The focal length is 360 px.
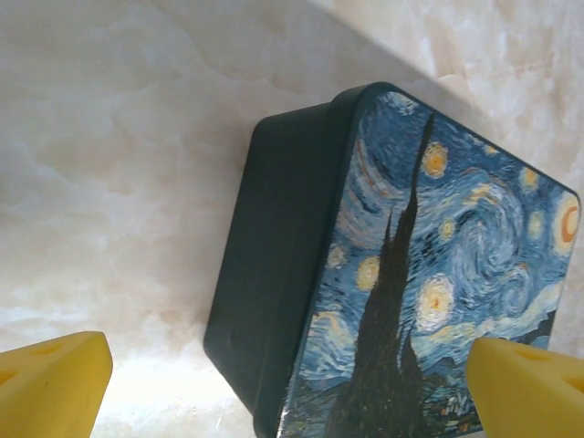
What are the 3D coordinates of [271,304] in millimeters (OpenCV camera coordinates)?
(-5, 28, 124)

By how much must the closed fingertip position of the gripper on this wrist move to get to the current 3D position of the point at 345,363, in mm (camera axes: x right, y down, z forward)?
(19, 12, 24)

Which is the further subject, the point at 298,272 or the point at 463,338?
the point at 463,338

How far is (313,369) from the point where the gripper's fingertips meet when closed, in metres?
0.022

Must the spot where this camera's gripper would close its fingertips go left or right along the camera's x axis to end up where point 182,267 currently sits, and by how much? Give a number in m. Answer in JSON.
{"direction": "left", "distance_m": 0.048}

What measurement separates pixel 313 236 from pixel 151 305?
0.088 meters

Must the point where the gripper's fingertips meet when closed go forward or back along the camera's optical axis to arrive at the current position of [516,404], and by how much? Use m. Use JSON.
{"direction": "back", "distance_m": 0.018}

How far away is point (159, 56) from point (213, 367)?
144 mm

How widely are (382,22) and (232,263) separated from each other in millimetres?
159

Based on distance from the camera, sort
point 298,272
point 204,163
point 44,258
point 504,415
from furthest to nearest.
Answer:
point 204,163, point 44,258, point 298,272, point 504,415

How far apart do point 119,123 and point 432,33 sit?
196mm

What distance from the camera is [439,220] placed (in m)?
0.133

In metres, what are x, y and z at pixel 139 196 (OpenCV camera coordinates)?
(-0.061, -0.010, 0.148)

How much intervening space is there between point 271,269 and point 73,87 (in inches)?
3.90

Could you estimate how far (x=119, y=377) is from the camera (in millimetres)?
153

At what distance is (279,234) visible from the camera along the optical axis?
0.128 m

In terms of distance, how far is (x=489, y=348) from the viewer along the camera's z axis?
0.280ft

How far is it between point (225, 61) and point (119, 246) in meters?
0.092

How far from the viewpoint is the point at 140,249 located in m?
0.151

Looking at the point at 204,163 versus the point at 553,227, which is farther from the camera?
the point at 553,227

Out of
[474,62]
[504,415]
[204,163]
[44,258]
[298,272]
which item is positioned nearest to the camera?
[504,415]

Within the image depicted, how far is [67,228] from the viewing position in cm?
13.6

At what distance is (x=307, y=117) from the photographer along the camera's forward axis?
0.130m

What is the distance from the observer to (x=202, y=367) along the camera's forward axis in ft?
0.568

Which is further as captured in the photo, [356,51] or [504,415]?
[356,51]

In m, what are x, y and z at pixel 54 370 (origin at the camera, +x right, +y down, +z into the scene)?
(-0.048, 0.031, 0.074)

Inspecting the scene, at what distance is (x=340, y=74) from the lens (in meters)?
0.192
